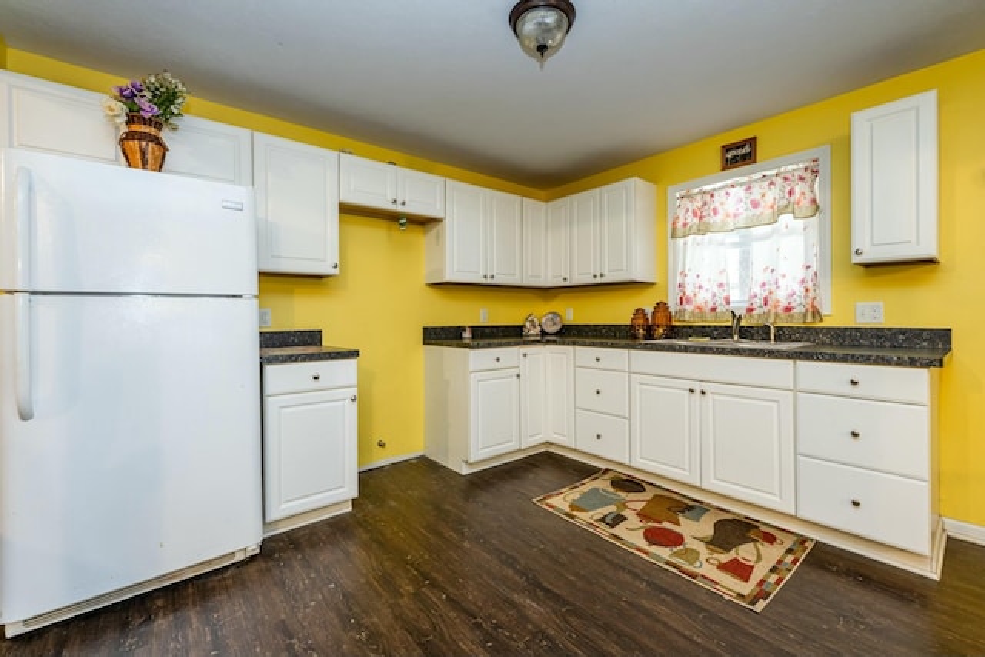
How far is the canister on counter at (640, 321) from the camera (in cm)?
327.4
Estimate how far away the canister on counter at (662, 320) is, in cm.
321.7
